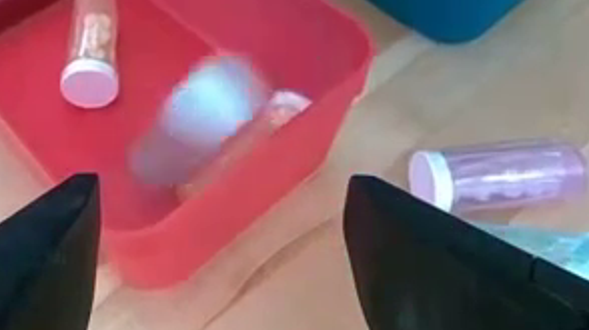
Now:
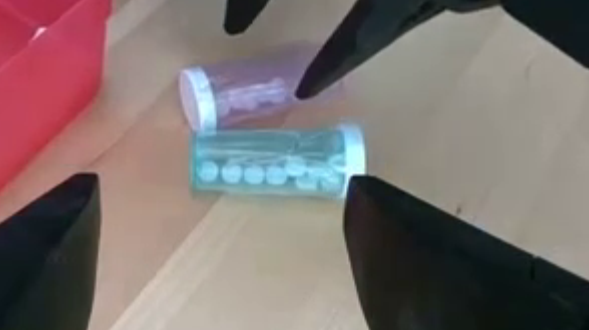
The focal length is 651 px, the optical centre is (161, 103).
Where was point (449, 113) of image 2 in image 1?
out of view
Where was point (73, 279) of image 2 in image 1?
on the gripper
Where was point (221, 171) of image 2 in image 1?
hidden
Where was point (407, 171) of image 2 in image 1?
out of view
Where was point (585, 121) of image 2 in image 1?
out of view
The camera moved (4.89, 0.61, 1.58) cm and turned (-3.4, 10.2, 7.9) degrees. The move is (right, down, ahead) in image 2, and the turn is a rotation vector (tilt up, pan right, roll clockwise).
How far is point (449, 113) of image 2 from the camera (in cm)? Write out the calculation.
Match in image 1: out of view, so can't triangulate
Estimated depth ≈ 27.3 cm
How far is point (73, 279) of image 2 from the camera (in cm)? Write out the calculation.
Match in image 1: it moves with the camera, so can't triangulate
Estimated depth ≈ 9.3 cm
